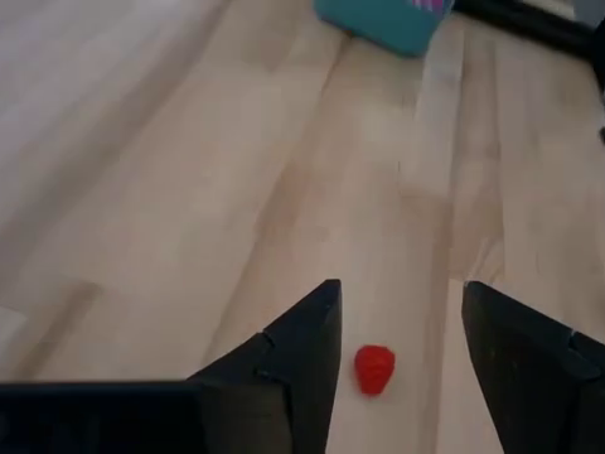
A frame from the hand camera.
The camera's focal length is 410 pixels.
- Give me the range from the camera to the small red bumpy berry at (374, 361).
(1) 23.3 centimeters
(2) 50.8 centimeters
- (1) 23.3 centimeters
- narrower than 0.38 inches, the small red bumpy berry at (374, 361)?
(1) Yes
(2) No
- (2) No
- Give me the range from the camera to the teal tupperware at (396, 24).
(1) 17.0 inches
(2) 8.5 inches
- (1) 17.0 inches
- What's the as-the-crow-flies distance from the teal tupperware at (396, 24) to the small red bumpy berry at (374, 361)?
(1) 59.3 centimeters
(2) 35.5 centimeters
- (2) 35.5 centimeters
